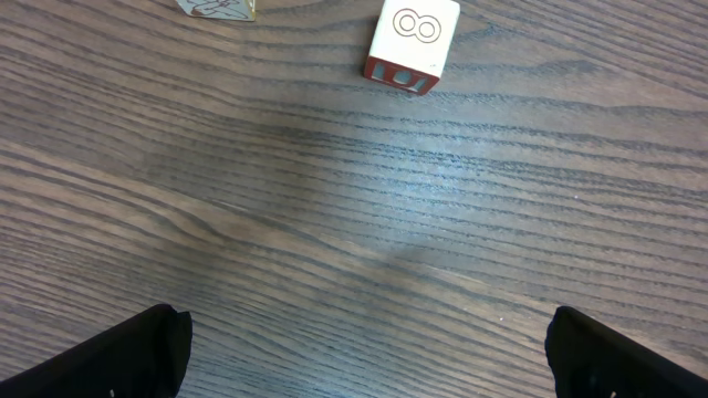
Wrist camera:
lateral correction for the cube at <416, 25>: Right
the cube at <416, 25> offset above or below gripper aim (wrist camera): 7 centimeters up
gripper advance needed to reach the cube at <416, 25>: 9 centimeters
